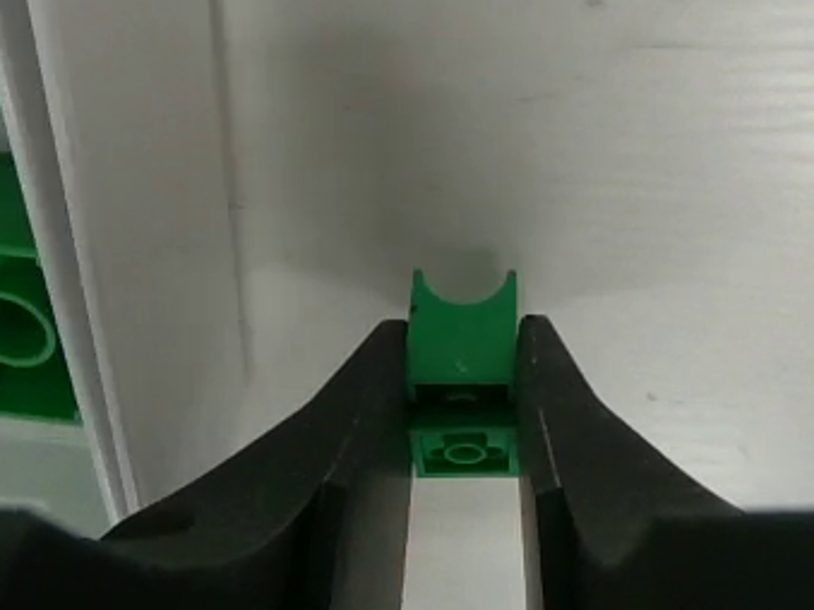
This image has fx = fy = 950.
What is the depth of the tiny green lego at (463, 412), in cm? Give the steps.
Actual size ≈ 2.5 cm
Edge pixels: (463, 303), (463, 476)
Size in the image = 476 − 303 = 173 px
Distance from the camera = focal length × actual size / size in the image = 950 × 2.5 / 173 = 13.7 cm
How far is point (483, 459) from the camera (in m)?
0.140
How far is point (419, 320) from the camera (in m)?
0.138
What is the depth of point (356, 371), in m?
0.117
